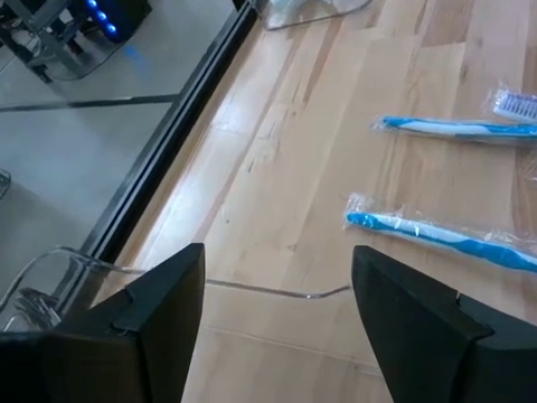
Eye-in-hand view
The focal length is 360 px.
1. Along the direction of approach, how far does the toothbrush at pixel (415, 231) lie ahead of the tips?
~12.1 cm
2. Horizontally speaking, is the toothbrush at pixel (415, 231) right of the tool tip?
yep
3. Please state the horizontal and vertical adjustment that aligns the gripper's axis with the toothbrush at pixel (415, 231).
10.2 cm to the right, 4.2 cm down
